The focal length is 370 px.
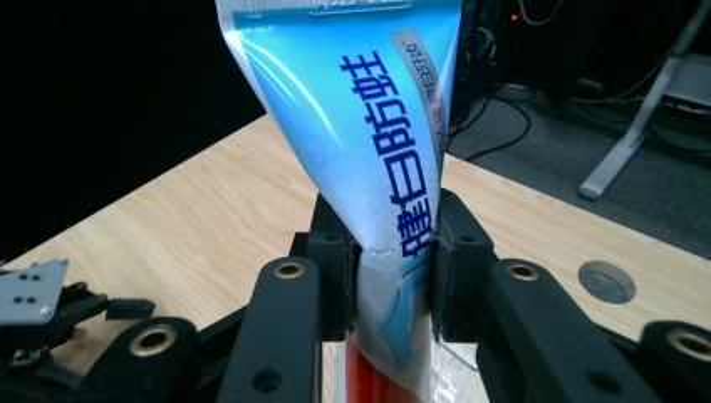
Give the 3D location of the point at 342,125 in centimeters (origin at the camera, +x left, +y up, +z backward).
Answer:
(0.2, 1.5, -7.3)

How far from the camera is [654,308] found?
333 millimetres

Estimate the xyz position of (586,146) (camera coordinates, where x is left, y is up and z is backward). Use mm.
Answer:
(-947, 222, -1483)

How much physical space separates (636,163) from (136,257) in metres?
1.665

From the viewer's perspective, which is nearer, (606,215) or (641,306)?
(641,306)

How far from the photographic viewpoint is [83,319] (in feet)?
1.084

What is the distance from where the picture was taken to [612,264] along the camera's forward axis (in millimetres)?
370

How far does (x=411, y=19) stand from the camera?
0.263ft

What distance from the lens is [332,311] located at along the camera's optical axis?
0.081 metres

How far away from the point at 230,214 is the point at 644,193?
143.7 centimetres

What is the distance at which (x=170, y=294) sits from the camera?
395mm

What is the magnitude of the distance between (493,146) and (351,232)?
5.222 ft

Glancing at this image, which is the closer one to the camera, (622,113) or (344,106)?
(344,106)

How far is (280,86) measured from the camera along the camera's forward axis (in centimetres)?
7.2

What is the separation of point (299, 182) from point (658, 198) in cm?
136.0

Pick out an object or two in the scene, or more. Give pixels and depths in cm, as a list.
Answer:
- toothpaste tube (369, 126): 7.5 cm

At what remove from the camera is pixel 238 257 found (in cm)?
42.1

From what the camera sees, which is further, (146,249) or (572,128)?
(572,128)
